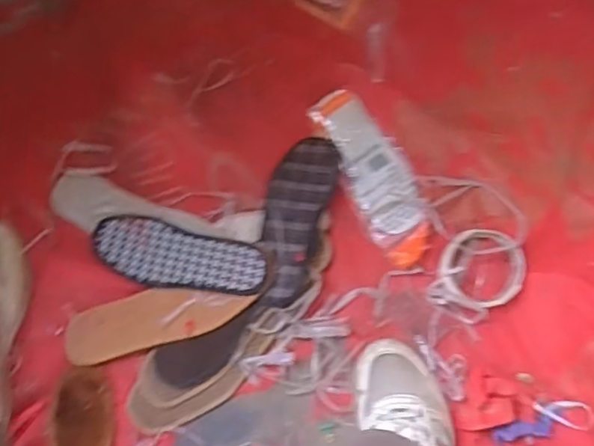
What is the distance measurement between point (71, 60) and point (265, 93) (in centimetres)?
24.5

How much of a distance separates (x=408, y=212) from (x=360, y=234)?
0.197ft

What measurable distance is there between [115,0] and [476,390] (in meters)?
0.633

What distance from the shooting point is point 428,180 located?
2.203 feet

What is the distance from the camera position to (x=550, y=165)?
0.682 metres

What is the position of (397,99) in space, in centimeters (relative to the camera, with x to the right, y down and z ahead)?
(12.2, -14.9, 69.4)

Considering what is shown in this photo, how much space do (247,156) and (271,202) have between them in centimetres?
7.0

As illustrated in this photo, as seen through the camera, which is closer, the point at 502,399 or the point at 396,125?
the point at 502,399

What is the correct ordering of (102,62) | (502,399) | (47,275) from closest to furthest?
(502,399), (47,275), (102,62)

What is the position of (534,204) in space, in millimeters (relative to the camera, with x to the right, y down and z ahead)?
(276, -21, 666)

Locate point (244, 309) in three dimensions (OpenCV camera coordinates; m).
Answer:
(-0.057, 0.093, 0.618)

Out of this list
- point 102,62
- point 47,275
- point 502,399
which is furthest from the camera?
point 102,62

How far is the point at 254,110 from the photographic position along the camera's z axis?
69.0 cm

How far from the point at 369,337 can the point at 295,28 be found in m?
0.391

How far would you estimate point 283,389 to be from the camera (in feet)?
2.019

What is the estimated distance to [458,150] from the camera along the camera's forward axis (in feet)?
2.239

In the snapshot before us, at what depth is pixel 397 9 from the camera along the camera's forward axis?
0.707 metres

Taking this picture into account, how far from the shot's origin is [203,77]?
2.279 feet

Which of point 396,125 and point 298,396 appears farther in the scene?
point 396,125

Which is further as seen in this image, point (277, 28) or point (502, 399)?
point (277, 28)

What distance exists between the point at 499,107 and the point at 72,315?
1.820ft

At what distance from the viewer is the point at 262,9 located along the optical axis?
28.94 inches

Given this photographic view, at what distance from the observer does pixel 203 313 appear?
0.617 m
